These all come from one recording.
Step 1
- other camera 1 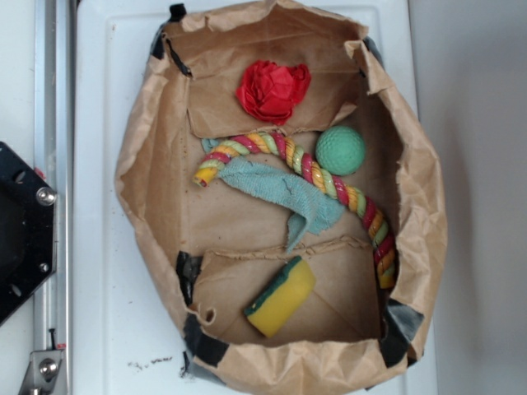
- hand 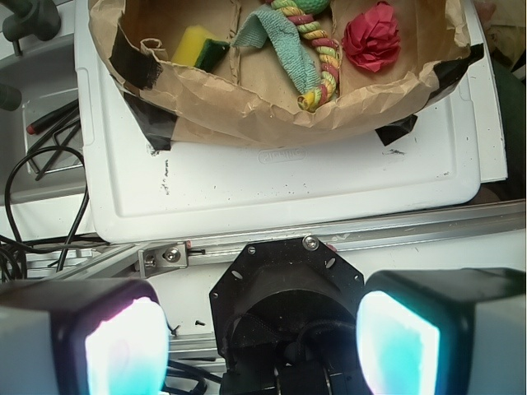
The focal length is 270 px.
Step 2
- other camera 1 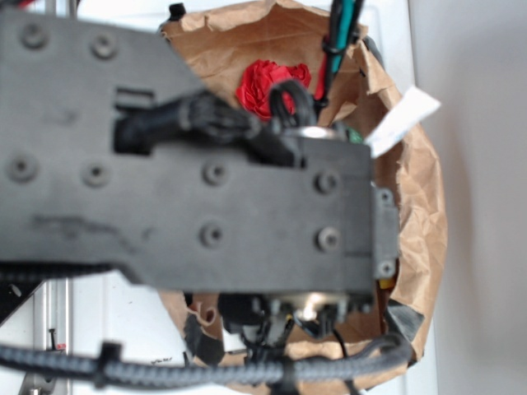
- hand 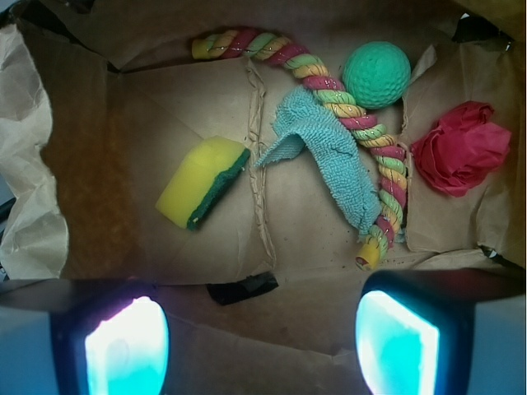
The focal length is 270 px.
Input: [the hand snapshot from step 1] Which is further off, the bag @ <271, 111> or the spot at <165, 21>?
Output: spot at <165, 21>
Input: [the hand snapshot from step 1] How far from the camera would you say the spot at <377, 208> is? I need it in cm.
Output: 27.5
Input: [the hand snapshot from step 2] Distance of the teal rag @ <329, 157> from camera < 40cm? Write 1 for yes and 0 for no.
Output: 1
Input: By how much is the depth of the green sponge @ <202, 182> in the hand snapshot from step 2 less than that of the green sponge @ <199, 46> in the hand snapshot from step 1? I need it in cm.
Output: 10.0
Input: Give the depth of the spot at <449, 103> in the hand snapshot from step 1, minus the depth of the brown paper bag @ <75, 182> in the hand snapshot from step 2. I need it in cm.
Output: 12.3
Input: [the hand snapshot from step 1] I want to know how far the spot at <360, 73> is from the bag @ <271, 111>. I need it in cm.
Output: 17.2
